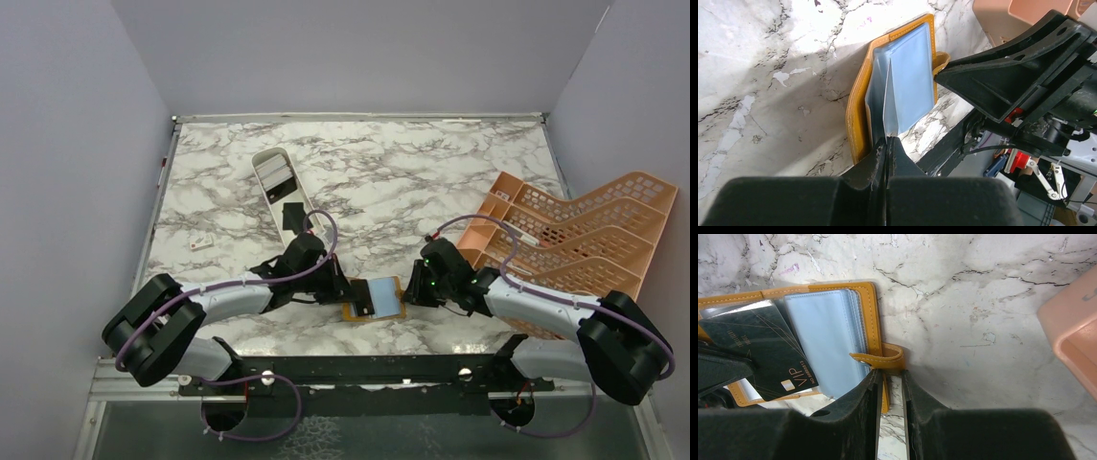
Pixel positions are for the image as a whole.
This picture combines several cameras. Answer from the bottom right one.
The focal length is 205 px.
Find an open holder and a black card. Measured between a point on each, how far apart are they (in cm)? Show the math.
Open holder: pixel (873, 314), depth: about 13.5 cm
Black card: pixel (768, 352), depth: about 16.5 cm
Difference in the image plane: about 9.3 cm
Depth difference = 16.5 - 13.5 = 3.0 cm
Distance = sqrt(difference in the image plane^2 + depth difference^2) = sqrt(9.3^2 + 3.0^2) = 9.8 cm
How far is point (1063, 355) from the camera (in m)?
0.065
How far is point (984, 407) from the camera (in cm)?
13.8
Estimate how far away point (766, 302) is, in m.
0.151
